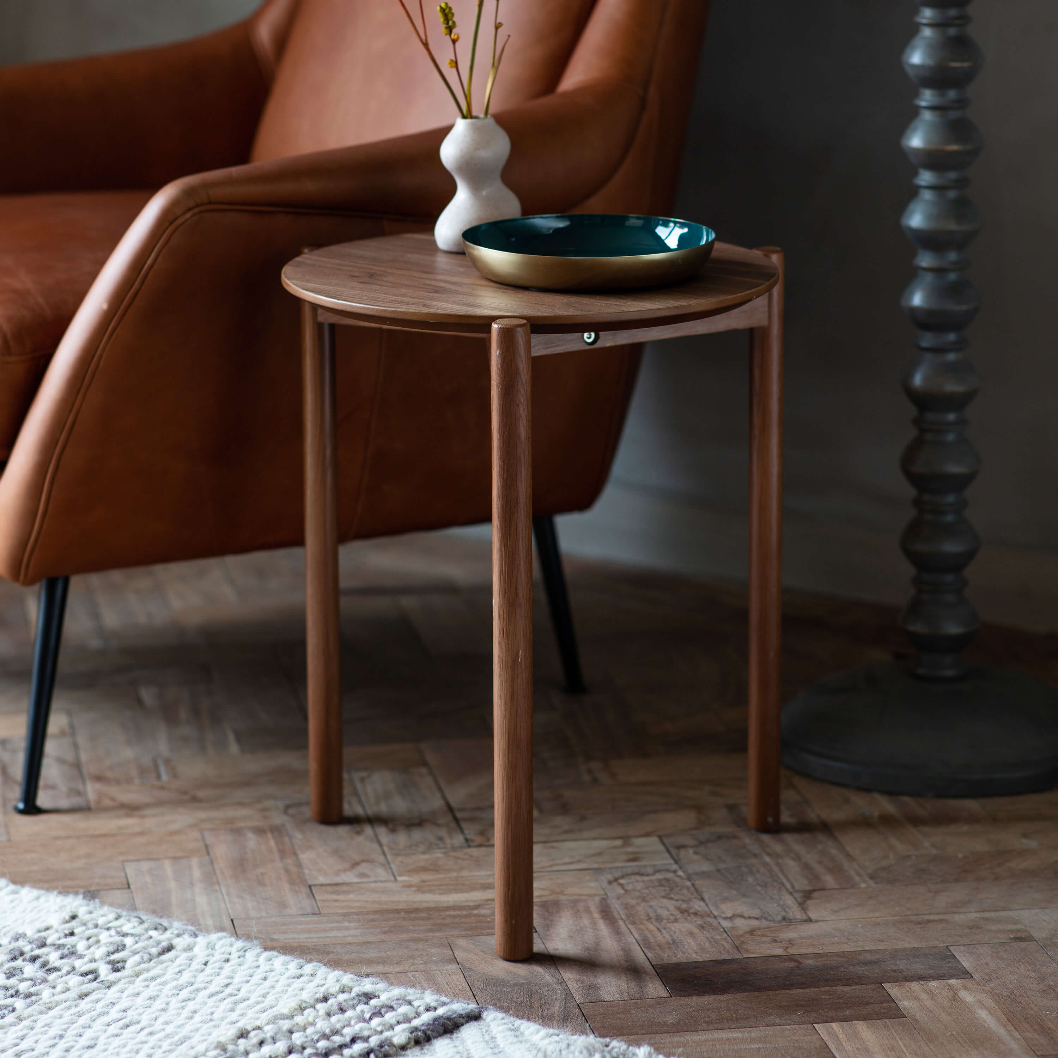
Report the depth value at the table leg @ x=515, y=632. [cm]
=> about 182.1 centimetres
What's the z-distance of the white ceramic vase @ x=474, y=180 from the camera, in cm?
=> about 197.3 centimetres
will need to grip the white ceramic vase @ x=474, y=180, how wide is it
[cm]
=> about 6.8 centimetres
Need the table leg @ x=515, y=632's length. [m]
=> about 0.506 metres
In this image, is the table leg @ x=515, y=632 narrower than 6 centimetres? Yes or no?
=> yes
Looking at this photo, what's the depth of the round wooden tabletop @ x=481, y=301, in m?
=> about 1.805 metres
